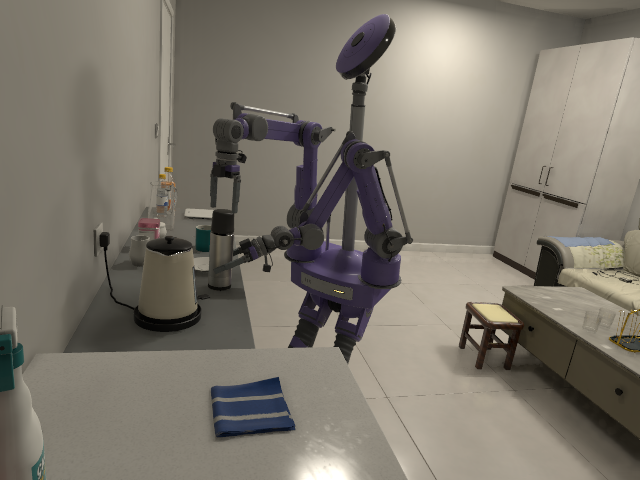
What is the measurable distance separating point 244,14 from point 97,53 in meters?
3.13

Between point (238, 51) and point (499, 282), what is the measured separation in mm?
3351

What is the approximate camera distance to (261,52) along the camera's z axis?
4124 mm

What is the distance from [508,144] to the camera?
5.01 metres

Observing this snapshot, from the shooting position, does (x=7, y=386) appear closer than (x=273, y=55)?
Yes

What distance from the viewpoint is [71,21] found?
3.301ft

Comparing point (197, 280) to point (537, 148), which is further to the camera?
point (537, 148)

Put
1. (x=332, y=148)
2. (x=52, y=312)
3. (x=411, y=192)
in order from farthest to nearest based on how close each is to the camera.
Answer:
(x=411, y=192)
(x=332, y=148)
(x=52, y=312)

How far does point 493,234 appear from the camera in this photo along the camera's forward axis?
209.87 inches

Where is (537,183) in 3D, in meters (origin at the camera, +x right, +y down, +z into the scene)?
(2.272, -0.590, 4.622)

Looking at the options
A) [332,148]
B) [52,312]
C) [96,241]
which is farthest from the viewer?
[332,148]

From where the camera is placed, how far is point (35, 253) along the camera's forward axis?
2.780 feet

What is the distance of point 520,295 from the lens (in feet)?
9.26

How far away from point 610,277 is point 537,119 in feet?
6.31

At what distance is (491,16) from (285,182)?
2.71m

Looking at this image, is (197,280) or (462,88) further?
(462,88)

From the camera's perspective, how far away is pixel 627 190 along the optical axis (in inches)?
161.29

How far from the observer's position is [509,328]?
2674mm

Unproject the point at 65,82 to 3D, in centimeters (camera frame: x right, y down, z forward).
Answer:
(-56.5, -35.0, 98.2)

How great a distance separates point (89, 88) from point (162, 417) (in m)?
0.90

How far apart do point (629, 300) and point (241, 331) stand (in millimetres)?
3050

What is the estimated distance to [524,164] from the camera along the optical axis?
4.82m

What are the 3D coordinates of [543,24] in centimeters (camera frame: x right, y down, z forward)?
(236.7, -228.3, 468.7)
